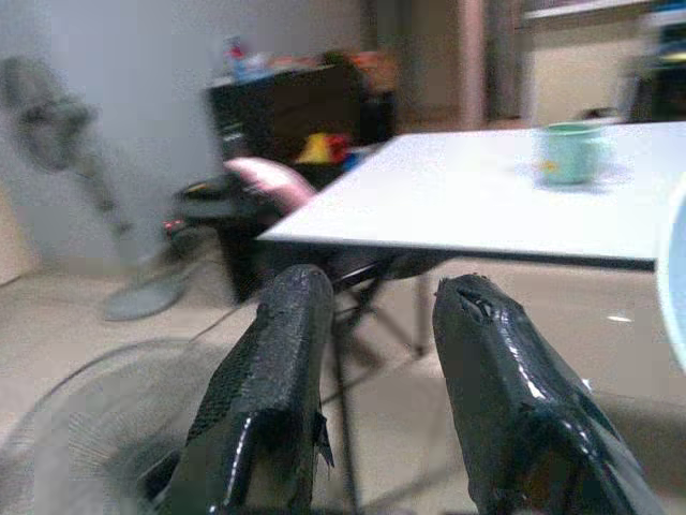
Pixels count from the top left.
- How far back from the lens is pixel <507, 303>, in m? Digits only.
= 0.076
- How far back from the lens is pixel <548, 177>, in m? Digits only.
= 0.678
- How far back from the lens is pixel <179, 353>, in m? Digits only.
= 0.743
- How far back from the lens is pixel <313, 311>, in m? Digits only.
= 0.079
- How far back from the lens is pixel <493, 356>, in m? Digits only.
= 0.069
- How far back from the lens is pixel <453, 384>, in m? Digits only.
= 0.083
